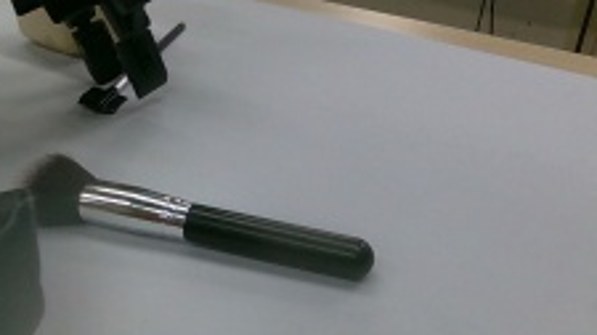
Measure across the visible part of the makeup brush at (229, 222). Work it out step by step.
Actual size ≈ 15.5 cm
Edge pixels: (26, 185), (371, 248)
Size in pixels = √((371 - 26)² + (248 - 185)²) = 351 px
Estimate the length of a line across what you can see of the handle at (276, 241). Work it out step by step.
Actual size ≈ 7.8 cm
Edge pixels: (187, 222), (368, 262)
Size in pixels = √((368 - 187)² + (262 - 222)²) = 185 px
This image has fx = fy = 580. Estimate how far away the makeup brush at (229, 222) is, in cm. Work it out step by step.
Depth = focal length × actual size / size in pixels = 580 × 15.5 / 351 = 25.6 cm
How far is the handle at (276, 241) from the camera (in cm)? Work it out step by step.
Depth = focal length × actual size / size in pixels = 580 × 7.8 / 185 = 24.5 cm
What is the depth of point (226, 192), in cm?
28.9
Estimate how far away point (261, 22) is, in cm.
50.2
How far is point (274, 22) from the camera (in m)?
0.502
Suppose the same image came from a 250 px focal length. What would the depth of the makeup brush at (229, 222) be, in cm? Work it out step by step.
Depth = focal length × actual size / size in pixels = 250 × 15.5 / 351 = 11.0 cm
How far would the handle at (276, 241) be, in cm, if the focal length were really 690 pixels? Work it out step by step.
Depth = focal length × actual size / size in pixels = 690 × 7.8 / 185 = 29.1 cm
